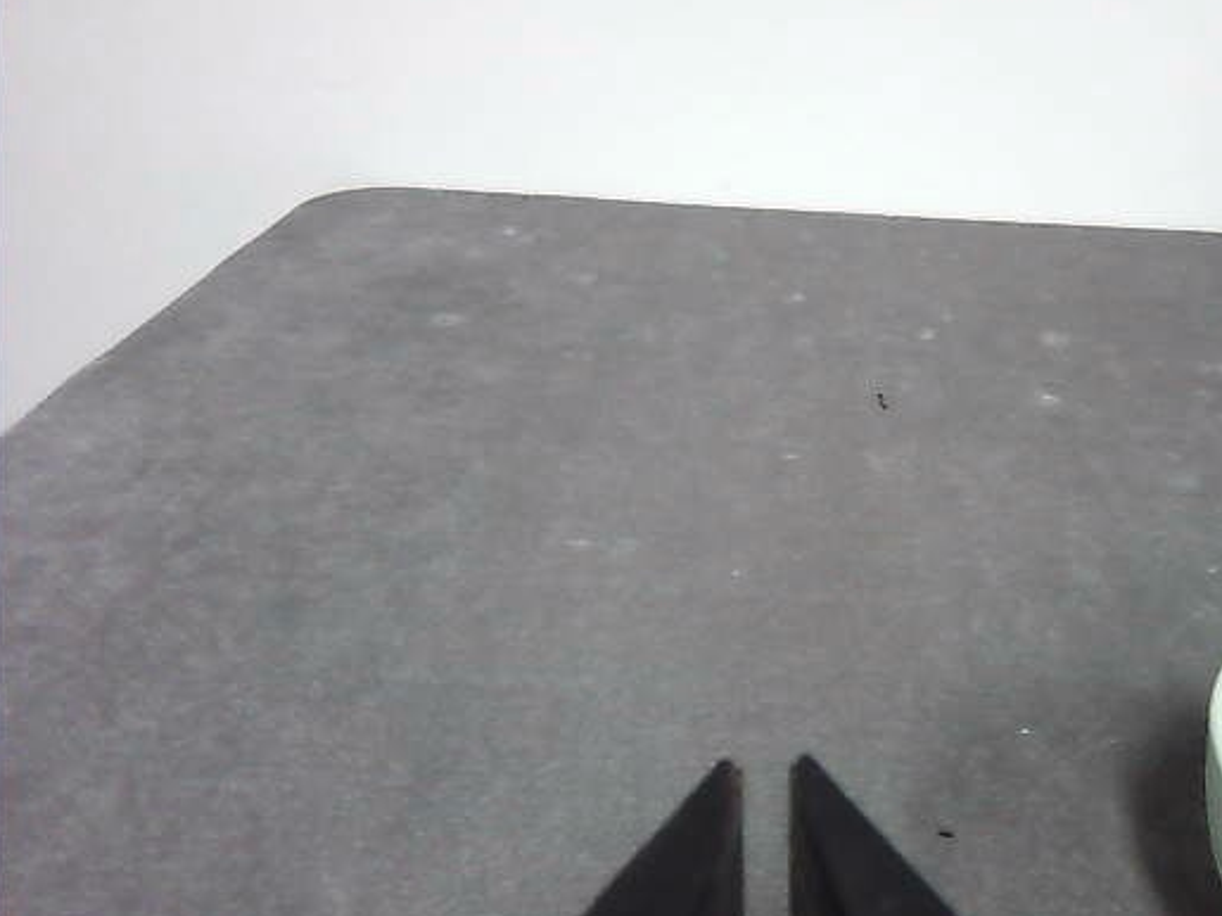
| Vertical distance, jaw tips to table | 4.6 inches |
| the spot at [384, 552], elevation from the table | 0.0 inches |
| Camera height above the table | 8.2 inches |
